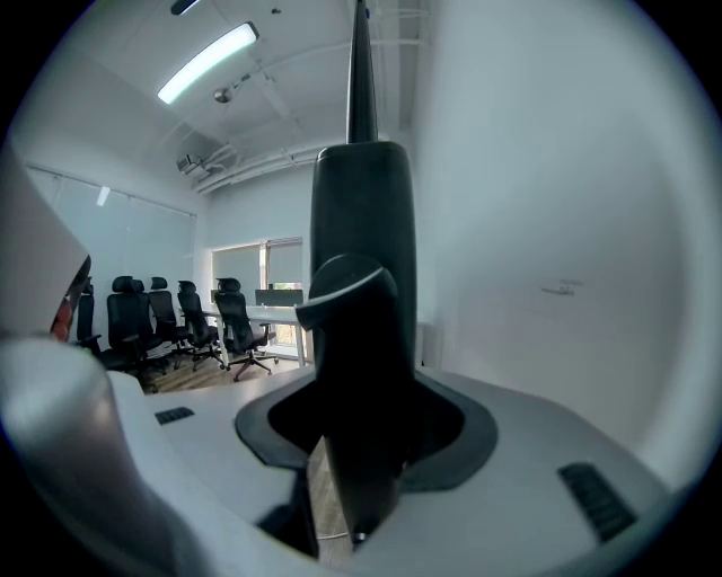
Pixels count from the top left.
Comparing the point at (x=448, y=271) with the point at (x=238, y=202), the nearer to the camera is the point at (x=448, y=271).
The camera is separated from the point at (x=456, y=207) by 0.93m.
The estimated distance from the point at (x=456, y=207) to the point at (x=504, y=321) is 0.74m.
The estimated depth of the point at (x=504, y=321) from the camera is 0.52m.
